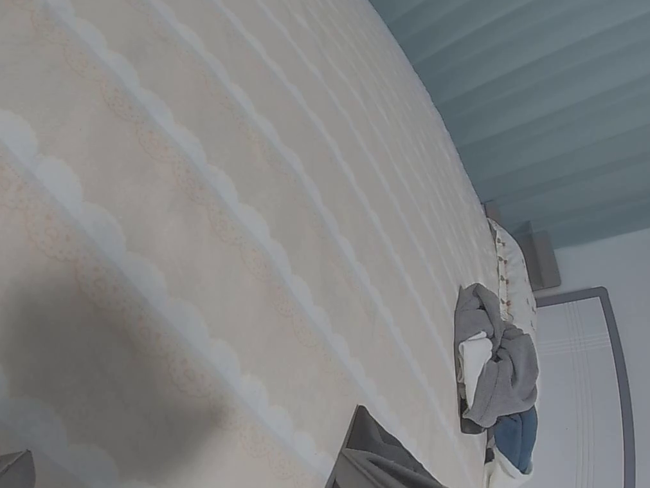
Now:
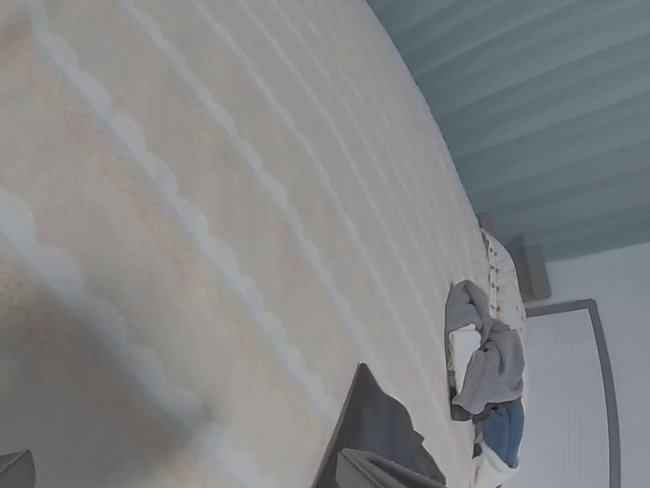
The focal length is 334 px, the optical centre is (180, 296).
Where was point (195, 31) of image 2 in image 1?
[152, 36]
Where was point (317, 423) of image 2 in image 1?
[308, 483]
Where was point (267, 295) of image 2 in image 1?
[245, 354]
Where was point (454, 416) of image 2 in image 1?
[465, 430]
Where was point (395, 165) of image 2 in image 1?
[397, 165]
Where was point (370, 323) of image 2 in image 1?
[371, 356]
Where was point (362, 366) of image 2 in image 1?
[360, 409]
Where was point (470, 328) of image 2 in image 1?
[481, 336]
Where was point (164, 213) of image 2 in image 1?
[108, 278]
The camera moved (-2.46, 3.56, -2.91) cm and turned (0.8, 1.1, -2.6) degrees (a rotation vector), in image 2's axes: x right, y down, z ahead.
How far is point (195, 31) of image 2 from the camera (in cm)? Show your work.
In image 1: (152, 36)
Lens distortion: too large to triangulate
Depth by eye ≈ 21.0 cm
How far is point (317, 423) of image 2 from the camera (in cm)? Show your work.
In image 1: (308, 483)
Lens distortion: too large to triangulate
Depth by eye ≈ 21.8 cm
